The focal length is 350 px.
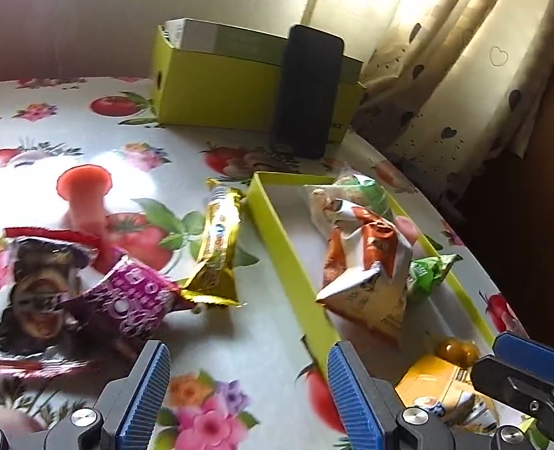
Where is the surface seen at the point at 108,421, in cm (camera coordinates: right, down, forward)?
(-4.0, 4.6, 6.6)

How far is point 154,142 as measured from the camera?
1.144ft

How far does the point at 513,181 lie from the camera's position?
84.0 cm

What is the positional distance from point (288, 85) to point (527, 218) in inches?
32.44

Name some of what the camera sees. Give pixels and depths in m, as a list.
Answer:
- pink cup (87, 204): 0.216 m
- purple packet (129, 300): 0.163 m
- gold bar (220, 249): 0.228 m
- yellow-green box (237, 90): 0.391 m
- black phone (310, 90): 0.396 m
- dark brown packet (39, 300): 0.158 m

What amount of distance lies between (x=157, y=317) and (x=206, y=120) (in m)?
0.297

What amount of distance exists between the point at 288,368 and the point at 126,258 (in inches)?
4.62

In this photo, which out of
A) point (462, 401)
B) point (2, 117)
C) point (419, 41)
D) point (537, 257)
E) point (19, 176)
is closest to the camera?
point (462, 401)

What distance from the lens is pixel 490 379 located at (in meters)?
0.130

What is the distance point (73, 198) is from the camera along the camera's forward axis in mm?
212

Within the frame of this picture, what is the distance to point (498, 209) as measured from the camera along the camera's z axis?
0.882 meters

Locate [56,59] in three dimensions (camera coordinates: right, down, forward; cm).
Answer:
(-38.1, -31.1, 47.8)

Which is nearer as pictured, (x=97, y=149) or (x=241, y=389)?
(x=241, y=389)

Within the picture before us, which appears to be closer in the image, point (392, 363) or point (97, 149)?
point (392, 363)

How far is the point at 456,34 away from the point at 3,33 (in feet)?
2.928

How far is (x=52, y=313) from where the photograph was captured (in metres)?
0.157

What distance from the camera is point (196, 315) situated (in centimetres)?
20.9

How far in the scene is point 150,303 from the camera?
0.554ft
